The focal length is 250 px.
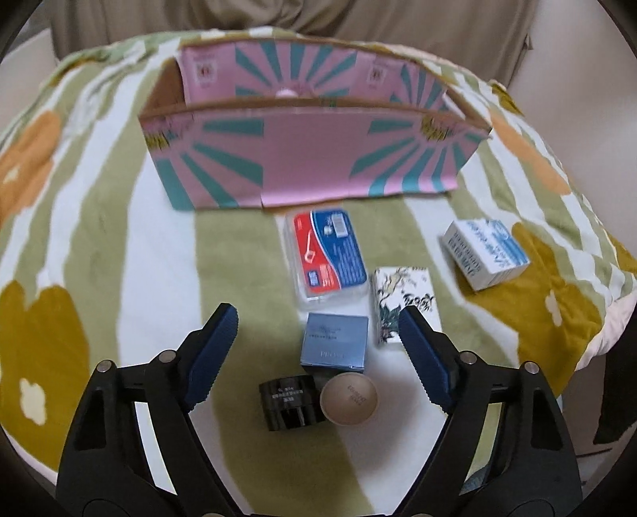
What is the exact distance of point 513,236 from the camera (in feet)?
0.790

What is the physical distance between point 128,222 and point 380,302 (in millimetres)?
227

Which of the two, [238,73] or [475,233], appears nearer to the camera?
[475,233]

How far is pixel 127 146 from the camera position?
0.735 feet

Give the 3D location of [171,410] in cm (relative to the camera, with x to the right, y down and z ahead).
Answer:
(-4.1, 4.7, 4.7)

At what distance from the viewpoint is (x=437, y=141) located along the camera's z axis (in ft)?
0.640

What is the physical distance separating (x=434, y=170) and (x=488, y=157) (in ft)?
0.724

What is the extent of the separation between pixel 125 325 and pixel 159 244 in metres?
0.074

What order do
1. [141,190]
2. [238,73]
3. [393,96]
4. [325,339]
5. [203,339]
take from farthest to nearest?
[393,96] > [238,73] > [141,190] > [325,339] > [203,339]

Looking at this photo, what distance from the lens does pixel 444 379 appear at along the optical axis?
0.064 m

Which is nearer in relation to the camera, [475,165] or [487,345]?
[487,345]

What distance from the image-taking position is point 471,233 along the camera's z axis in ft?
0.643

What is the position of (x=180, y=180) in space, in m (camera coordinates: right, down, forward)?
(-0.107, -0.048, 0.164)

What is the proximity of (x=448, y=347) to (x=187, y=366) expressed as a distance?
93 millimetres

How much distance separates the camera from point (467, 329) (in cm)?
16.3

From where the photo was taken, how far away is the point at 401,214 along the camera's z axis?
0.774ft

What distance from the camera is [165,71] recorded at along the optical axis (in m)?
0.144

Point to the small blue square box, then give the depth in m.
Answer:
(335, 343), 0.133 m
